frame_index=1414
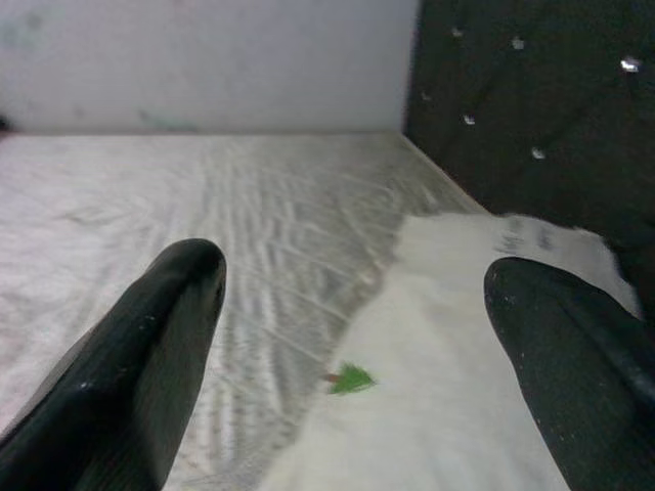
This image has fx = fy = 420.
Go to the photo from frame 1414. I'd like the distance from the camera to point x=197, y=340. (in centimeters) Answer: 8.6
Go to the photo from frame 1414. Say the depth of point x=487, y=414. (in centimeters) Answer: 32.4
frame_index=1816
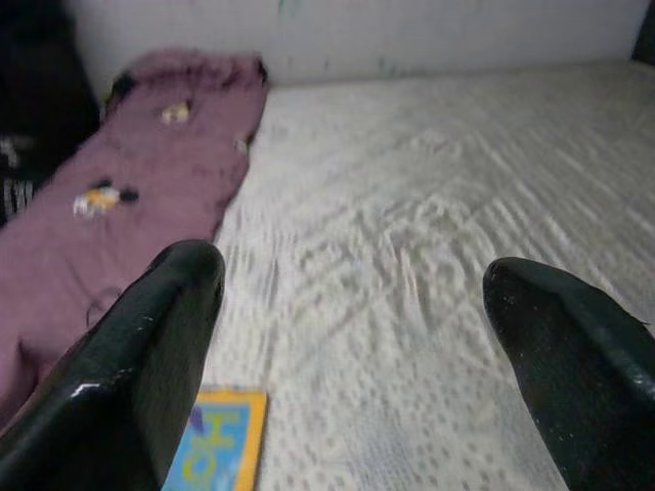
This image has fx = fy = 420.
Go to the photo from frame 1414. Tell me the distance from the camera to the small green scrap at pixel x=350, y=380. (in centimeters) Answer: 38.9
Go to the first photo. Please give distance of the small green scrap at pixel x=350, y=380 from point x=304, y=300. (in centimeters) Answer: 28.4
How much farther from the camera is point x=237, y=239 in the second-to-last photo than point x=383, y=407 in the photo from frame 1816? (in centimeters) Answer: 35.3
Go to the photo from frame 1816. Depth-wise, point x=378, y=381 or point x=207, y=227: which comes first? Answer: point x=378, y=381
